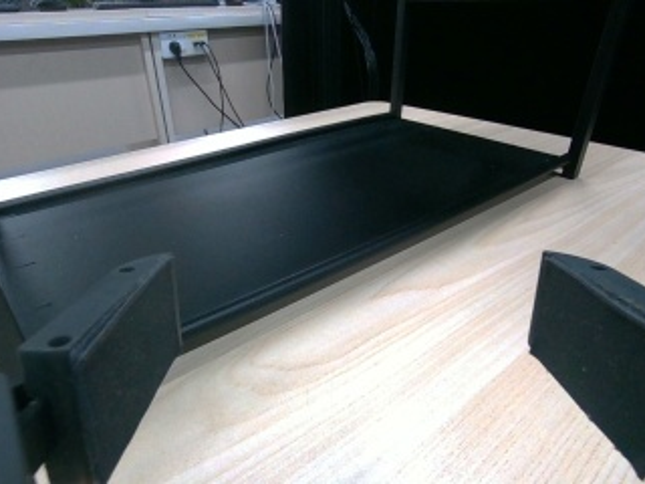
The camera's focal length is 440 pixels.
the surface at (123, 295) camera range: 7.7 centimeters
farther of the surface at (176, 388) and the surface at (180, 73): The surface at (180, 73)
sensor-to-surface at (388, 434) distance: 21.4 centimeters
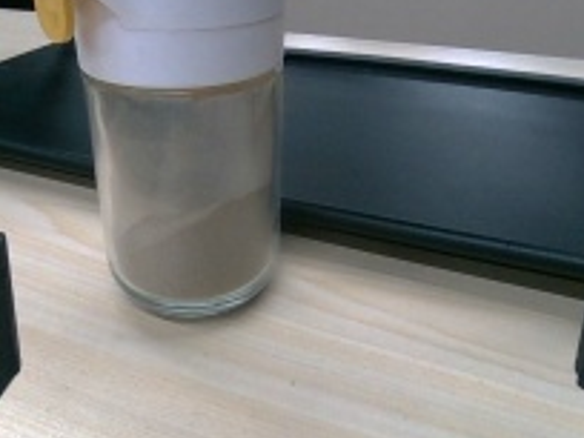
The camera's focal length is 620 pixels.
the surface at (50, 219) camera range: 30.4 centimeters
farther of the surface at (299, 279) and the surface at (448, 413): The surface at (299, 279)
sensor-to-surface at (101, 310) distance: 24.4 centimeters
